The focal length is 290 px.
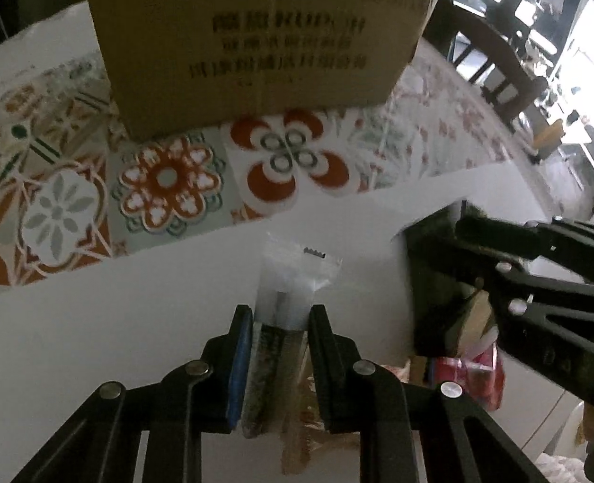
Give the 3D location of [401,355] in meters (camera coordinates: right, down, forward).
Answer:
(0.066, 0.071, 0.164)

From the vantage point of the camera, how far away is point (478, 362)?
152 millimetres

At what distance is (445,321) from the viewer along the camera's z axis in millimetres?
163

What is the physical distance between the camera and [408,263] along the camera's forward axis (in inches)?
7.42

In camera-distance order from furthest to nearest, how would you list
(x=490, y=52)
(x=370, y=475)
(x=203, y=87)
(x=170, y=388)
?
(x=490, y=52)
(x=203, y=87)
(x=170, y=388)
(x=370, y=475)

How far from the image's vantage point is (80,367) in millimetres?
124

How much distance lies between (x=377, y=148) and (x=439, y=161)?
6.7 cm

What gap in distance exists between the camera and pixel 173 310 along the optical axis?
15.1cm

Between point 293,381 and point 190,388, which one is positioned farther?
point 293,381

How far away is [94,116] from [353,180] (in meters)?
0.231

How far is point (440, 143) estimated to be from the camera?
252 millimetres

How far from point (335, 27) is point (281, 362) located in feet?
0.642

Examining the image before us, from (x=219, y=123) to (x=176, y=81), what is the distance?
0.191ft

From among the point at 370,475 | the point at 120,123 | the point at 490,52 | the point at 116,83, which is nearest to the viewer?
the point at 370,475

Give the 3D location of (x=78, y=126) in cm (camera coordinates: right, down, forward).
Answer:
(-19.1, -10.3, 18.8)

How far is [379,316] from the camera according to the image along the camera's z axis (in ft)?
0.565

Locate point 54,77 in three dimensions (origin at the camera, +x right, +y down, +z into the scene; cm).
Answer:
(-28.3, -19.6, 21.0)

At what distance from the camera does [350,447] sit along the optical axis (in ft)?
0.445

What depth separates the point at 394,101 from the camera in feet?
0.869

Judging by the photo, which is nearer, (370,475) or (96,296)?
(370,475)

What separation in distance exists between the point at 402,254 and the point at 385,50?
6.16 inches

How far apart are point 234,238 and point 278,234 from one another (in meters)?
0.027
